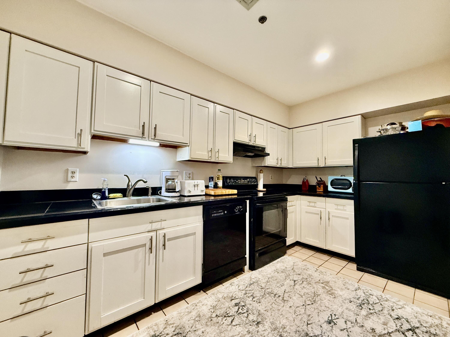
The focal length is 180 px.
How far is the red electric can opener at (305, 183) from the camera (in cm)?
343.9
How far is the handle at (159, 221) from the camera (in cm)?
149.6
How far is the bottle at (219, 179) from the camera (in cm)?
265.1
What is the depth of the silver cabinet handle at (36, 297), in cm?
104.1
